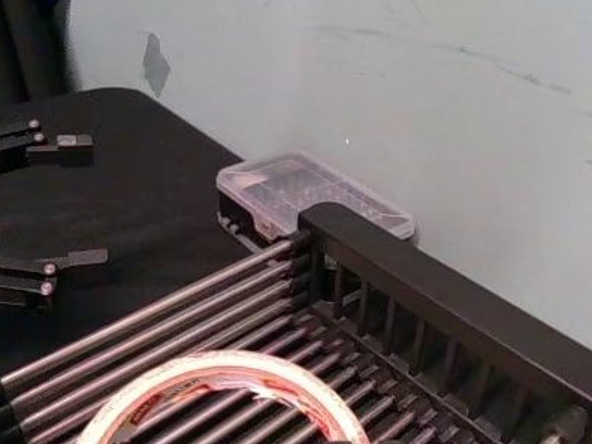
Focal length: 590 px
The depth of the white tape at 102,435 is 177 millimeters.
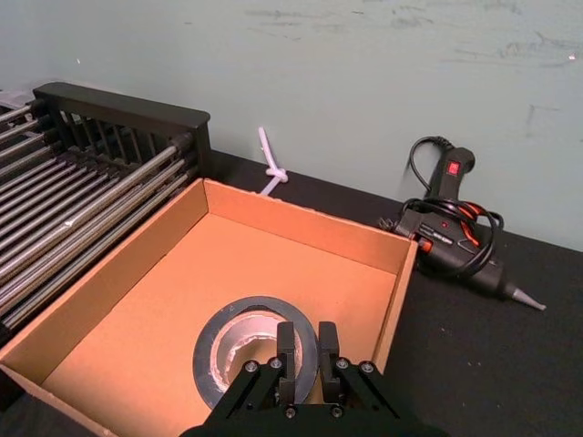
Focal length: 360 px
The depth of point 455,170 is 306 millimeters.
